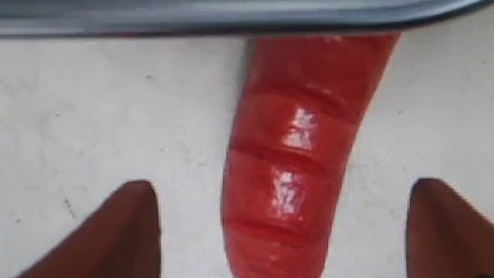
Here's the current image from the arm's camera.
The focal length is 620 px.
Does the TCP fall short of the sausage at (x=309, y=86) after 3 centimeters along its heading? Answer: nope
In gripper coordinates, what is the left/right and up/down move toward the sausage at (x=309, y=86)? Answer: 0.5 centimeters to the right, then 2.5 centimeters up
